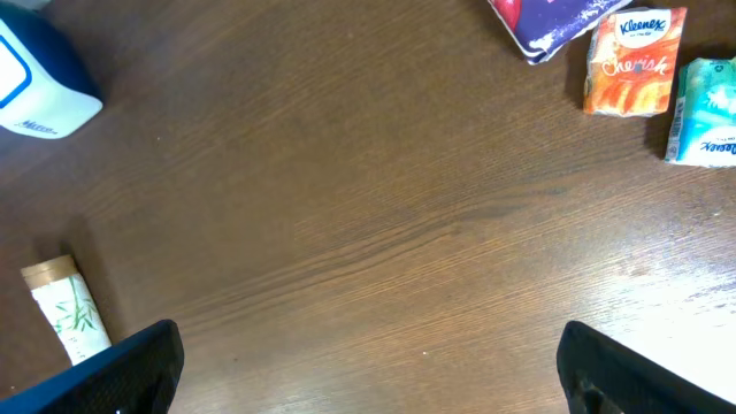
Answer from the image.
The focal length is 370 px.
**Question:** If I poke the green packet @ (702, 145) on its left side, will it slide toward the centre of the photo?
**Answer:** No

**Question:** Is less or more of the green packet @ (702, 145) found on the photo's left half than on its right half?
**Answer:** Less

